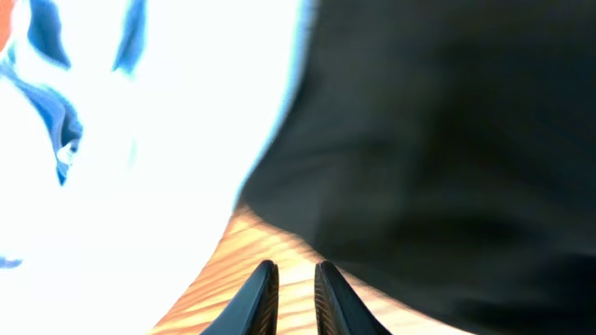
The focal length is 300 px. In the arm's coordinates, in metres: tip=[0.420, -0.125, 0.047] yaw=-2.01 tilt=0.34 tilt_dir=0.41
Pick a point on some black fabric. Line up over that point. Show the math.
Black fabric: at (425, 175)
Spot straight below the gripper: (325, 215)
Error right in the image ≈ 0.043 m
Error up in the image ≈ 0.024 m
Image right, in the arm's axes = (cos(yaw), sin(yaw)) = (cos(-2.01), sin(-2.01)) = (-0.425, -0.905)
Image up, in the arm's axes = (-sin(yaw), cos(yaw)) = (0.905, -0.425)
Move = error right × image right + error up × image up = 0.043 × (-0.425, -0.905) + 0.024 × (0.905, -0.425) = (0.003, -0.049) m
Goal = tip + move = (0.420, -0.125) + (0.003, -0.049) = (0.423, -0.174) m
Distance to move = √(0.003² + (-0.049)²) = 0.049 m
Lined up before moving (within 0.02 m)? 0.049 ≥ 0.02, so no
